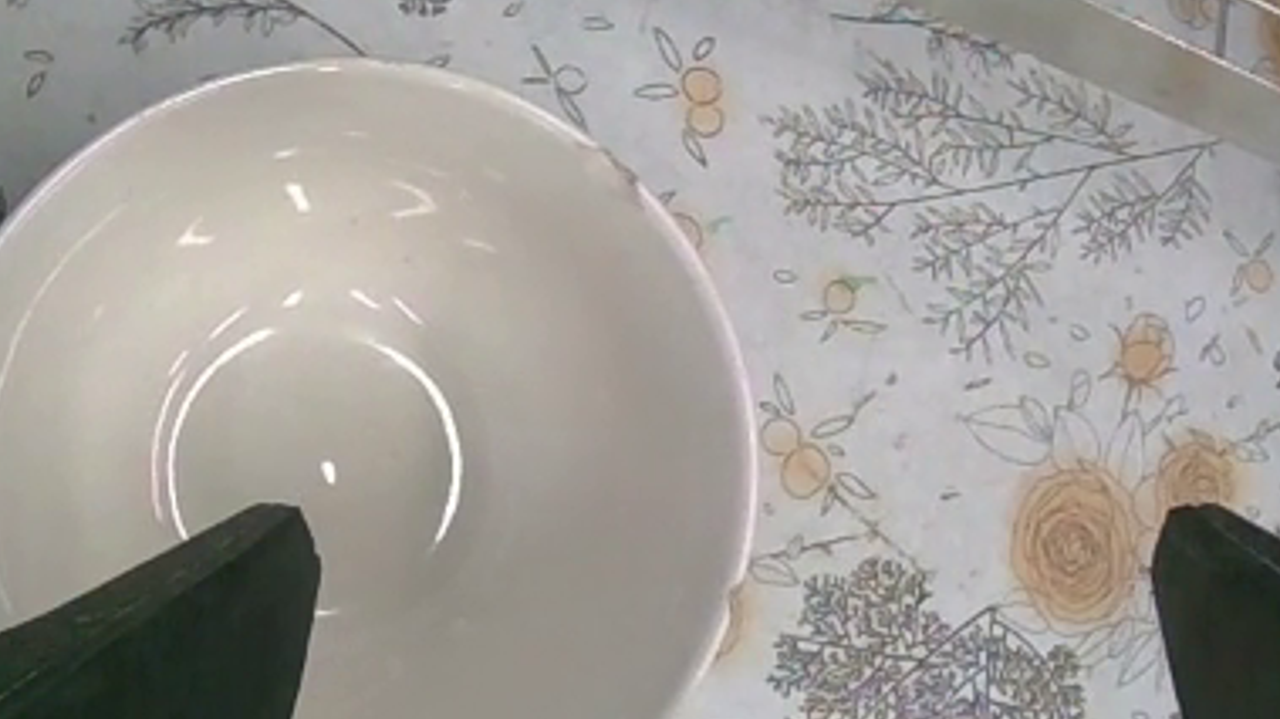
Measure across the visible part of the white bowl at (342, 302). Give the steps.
Real size ≈ 11.4 cm
Edge pixels: (24, 204), (673, 707)
Apparent size = sqrt((673 - 24)^2 + (707 - 204)^2) = 821 px
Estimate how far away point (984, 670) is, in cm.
34.7
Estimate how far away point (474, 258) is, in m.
0.251
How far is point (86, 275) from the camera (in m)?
0.204
